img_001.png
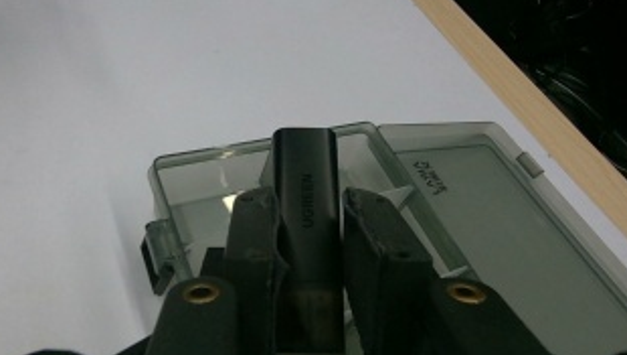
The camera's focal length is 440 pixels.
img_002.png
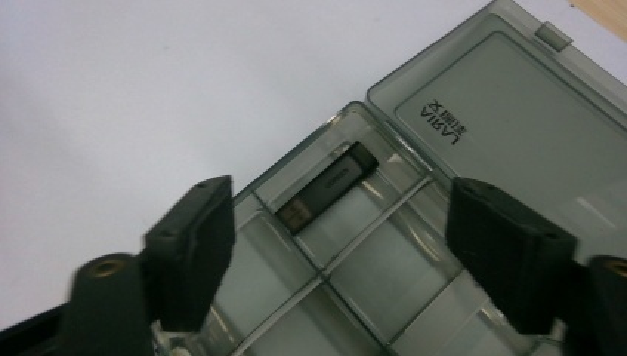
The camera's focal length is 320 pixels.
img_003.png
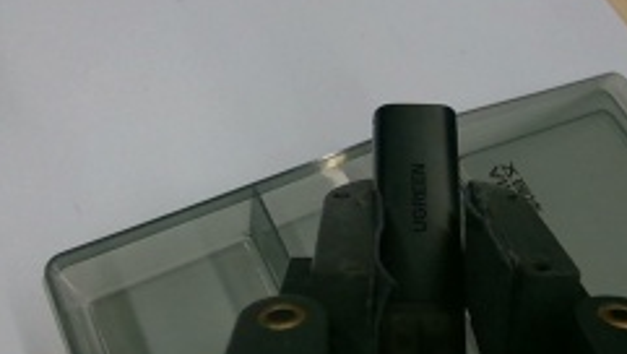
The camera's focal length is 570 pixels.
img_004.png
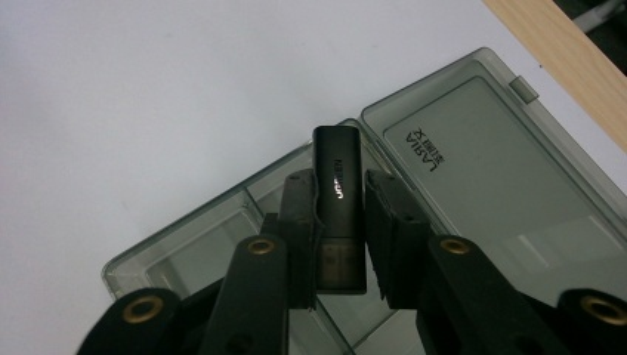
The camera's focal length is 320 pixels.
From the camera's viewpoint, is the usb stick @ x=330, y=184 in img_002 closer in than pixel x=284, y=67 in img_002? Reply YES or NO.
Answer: YES.
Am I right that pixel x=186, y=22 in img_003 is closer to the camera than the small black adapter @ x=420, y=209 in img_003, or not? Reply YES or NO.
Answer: NO.
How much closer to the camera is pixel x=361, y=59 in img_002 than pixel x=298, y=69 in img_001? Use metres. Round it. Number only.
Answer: 0.14
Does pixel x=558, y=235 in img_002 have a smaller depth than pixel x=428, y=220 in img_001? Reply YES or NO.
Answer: YES.
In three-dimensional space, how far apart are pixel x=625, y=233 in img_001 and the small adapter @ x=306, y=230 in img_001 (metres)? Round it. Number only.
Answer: 0.34
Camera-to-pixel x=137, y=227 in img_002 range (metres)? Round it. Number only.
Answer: 0.17
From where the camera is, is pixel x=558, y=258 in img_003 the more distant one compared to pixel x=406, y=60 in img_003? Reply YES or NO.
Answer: NO.
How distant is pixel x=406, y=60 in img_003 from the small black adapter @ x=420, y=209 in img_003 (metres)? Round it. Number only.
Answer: 0.19
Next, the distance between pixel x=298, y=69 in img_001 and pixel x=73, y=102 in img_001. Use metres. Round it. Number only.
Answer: 0.16
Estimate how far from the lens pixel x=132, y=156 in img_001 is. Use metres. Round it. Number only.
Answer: 0.25
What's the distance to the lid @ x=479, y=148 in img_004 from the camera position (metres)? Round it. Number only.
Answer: 0.21
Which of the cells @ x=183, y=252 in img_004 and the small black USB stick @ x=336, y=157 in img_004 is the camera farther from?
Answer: cells
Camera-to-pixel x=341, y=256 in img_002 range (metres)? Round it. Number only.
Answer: 0.17
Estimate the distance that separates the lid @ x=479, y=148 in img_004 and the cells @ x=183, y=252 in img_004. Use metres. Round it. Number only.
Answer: 0.19
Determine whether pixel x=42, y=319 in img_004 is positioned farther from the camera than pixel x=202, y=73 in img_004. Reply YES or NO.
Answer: NO.
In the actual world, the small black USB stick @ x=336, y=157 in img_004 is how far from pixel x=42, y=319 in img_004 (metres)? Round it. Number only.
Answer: 0.16
